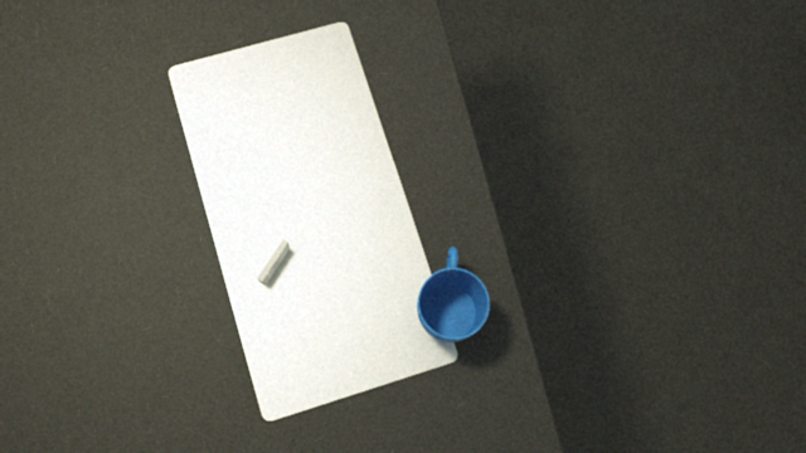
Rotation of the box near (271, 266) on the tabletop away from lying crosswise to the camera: 59 deg
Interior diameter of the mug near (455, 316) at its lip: 0.082 meters
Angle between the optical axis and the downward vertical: 15 deg
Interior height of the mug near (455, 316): 0.070 meters
